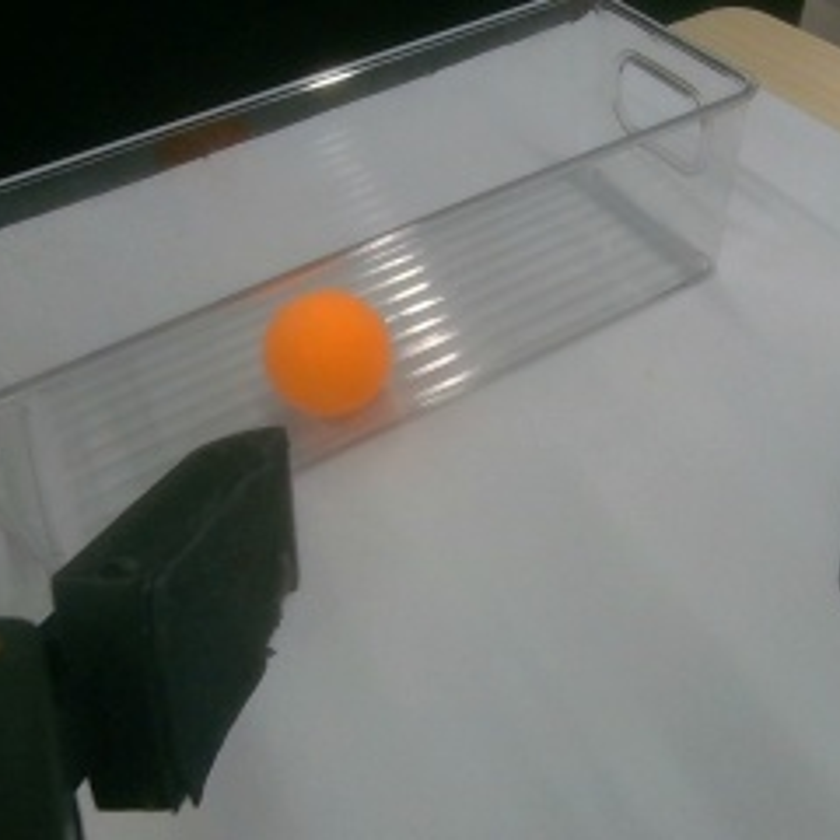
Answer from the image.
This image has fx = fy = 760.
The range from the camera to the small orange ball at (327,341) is 21.9 cm.
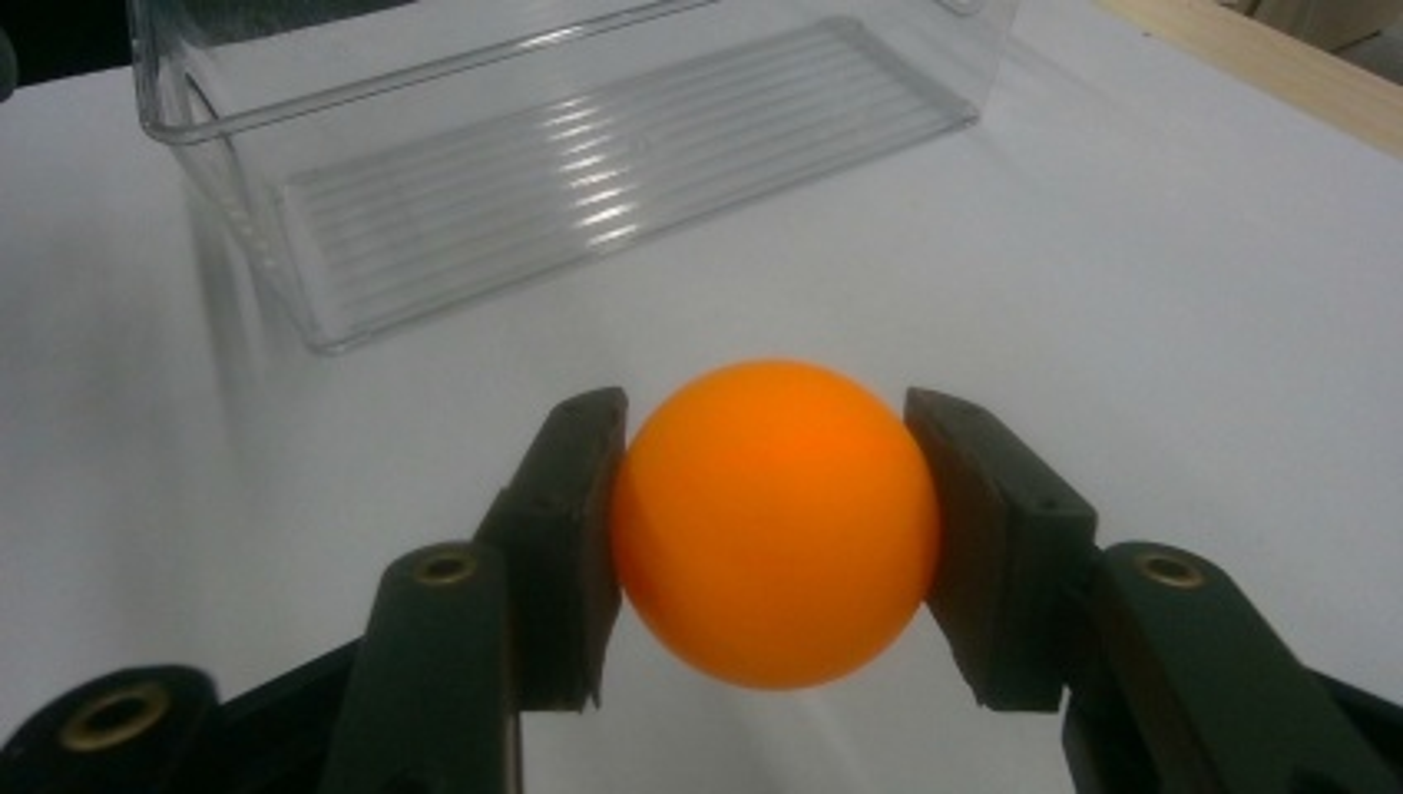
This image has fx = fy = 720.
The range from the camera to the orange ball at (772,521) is 6.7 cm.
